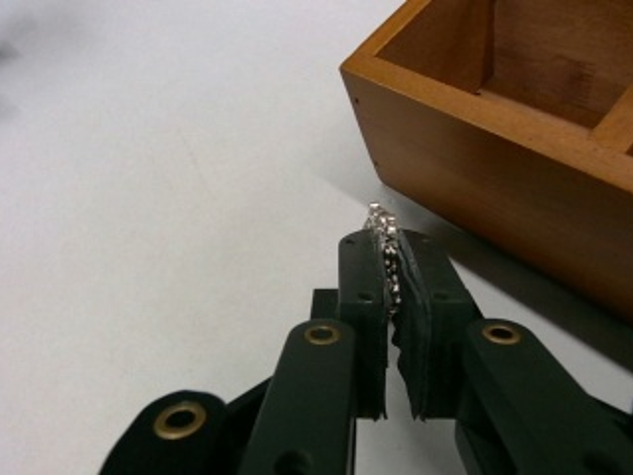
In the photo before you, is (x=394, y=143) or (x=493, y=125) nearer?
(x=493, y=125)

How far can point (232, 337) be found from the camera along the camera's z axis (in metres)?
0.142

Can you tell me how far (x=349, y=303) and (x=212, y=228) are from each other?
0.347ft

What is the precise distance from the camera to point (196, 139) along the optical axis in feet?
0.658

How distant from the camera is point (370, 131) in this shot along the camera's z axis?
0.414ft

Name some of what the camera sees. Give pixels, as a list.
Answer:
- fine silver chain (386, 246)

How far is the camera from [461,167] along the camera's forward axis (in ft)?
0.342

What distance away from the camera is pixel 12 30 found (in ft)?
1.123

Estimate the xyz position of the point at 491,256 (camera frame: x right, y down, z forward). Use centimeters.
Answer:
(5.3, 0.6, 12.6)

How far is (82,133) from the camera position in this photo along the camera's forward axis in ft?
0.773

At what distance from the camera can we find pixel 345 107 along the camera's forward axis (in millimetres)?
179

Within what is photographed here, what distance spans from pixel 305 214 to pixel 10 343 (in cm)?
12.5

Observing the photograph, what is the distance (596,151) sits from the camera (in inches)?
2.96

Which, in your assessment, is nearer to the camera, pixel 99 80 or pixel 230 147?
pixel 230 147

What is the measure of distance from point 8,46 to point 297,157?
285 millimetres

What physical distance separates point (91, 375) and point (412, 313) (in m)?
0.124

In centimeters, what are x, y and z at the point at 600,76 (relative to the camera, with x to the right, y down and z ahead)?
(8.6, -4.9, 12.3)

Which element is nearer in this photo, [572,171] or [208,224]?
[572,171]
